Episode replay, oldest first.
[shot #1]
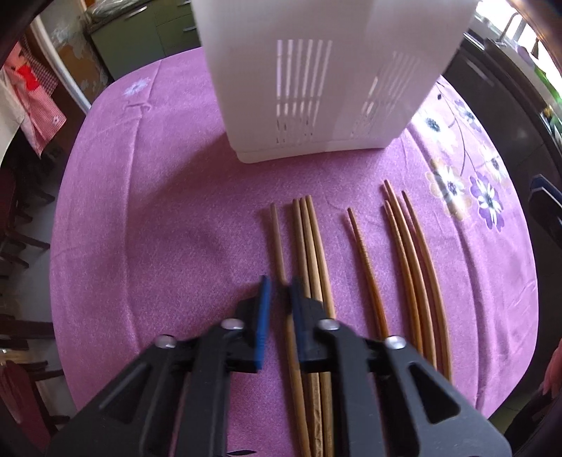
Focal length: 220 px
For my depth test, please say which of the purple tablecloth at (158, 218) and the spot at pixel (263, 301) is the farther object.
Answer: The purple tablecloth at (158, 218).
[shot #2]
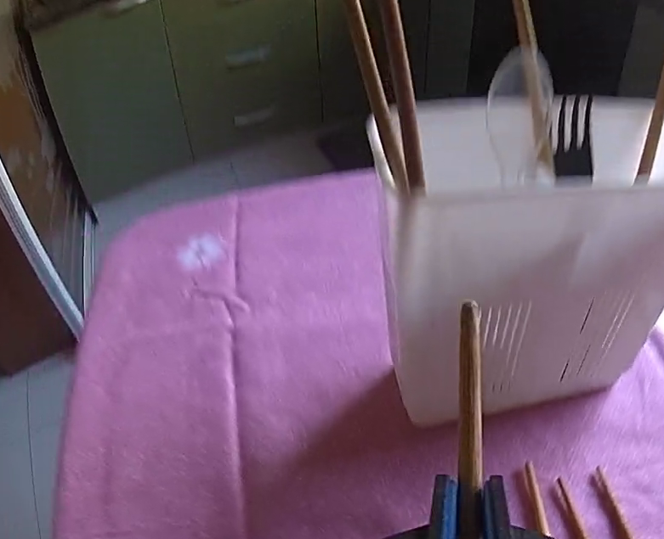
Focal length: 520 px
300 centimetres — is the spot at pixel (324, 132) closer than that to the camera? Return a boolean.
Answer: True
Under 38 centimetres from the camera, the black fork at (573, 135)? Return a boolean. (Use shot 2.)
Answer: True
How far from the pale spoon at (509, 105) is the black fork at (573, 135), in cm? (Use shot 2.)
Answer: Approximately 3.6 centimetres.
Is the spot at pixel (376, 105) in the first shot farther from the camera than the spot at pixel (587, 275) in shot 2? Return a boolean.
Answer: False
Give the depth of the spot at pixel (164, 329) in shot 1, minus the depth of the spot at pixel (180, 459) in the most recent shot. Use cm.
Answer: -16.1 centimetres.
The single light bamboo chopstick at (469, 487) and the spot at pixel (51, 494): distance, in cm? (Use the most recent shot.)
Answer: Approximately 127.0 centimetres.
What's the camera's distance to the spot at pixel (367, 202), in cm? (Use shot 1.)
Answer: Approximately 14.7 centimetres.
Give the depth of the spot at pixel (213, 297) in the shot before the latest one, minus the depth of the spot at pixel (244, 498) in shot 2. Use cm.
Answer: -13.2 centimetres.
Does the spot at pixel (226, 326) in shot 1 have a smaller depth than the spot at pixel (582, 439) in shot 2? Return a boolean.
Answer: True
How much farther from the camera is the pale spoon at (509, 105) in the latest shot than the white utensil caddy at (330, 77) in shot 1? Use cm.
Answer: 11.9 centimetres.
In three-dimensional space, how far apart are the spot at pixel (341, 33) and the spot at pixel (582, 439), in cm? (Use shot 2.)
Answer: Approximately 166.0 centimetres.
